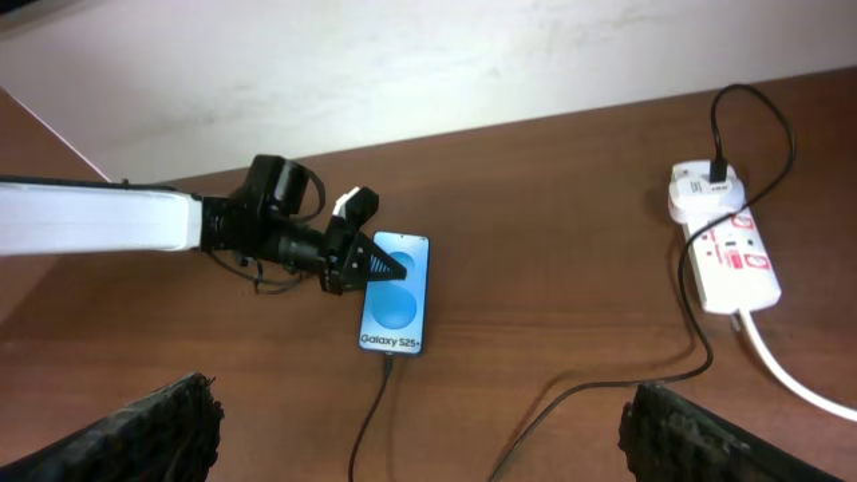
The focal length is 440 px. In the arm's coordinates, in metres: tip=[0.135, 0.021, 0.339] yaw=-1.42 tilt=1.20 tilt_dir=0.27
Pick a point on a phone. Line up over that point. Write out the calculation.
Phone: pixel (394, 305)
Where the gripper would land: below the picture
Offset right in the picture ≈ -0.141 m
Offset up in the picture ≈ 0.261 m
Picture right, in the arm's axes = (cos(yaw), sin(yaw)) = (cos(-1.42), sin(-1.42)) = (0.150, -0.989)
Picture up, in the arm's axes = (-sin(yaw), cos(yaw)) = (0.989, 0.150)
Move = offset right × picture right + offset up × picture up = -0.141 × (0.150, -0.989) + 0.261 × (0.989, 0.150) = (0.237, 0.179) m
New position = tip + move = (0.135, 0.021) + (0.237, 0.179) = (0.372, 0.200) m
Length of the move = √(0.237² + 0.179²) = 0.297 m
Lined up already (within 0.02 m)? 0.297 ≥ 0.02, so no
